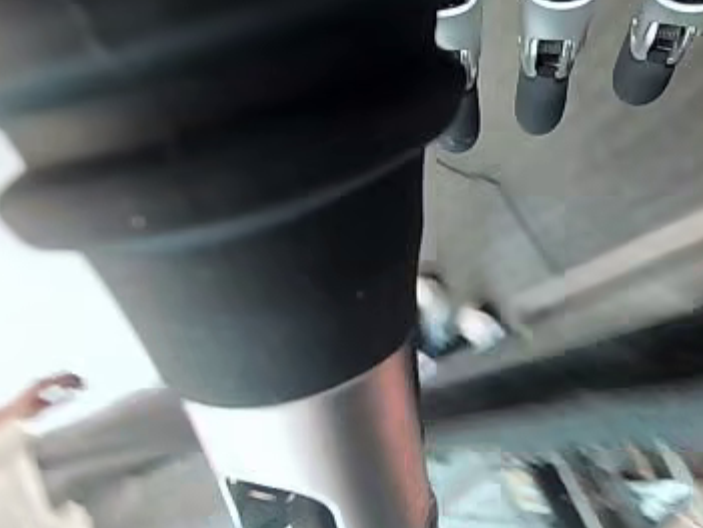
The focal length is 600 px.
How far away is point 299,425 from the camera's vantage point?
0.071 meters

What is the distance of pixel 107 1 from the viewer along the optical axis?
1.91 inches

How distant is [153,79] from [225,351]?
2.7cm

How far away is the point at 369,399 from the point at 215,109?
0.036m

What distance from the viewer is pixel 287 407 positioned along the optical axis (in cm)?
6.8

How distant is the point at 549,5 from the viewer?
147 mm

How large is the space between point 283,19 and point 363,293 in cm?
2.6

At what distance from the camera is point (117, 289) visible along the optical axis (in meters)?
0.066

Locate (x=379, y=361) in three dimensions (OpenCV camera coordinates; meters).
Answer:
(0.003, 0.011, 0.068)

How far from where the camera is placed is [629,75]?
0.532 feet

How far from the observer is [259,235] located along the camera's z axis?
0.187 feet

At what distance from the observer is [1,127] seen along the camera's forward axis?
0.213 ft

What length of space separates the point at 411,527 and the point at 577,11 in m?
0.127

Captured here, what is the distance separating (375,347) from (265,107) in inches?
1.09

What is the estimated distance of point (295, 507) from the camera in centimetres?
8.3

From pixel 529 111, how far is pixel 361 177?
13.9 cm

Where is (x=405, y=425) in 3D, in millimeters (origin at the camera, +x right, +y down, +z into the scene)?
(7, 22, 80)

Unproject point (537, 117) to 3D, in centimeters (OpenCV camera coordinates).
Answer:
(5.6, -4.4, 17.9)
